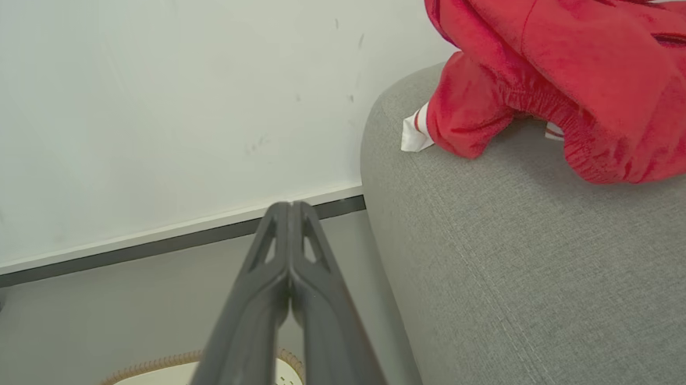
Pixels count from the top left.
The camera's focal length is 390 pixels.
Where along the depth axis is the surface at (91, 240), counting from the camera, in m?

0.785 meters

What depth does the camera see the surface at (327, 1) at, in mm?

584 millimeters

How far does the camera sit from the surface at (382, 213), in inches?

17.8 inches

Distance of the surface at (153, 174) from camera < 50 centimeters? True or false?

False

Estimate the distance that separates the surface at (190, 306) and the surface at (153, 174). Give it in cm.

26.6 centimeters

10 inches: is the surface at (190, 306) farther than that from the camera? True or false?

True

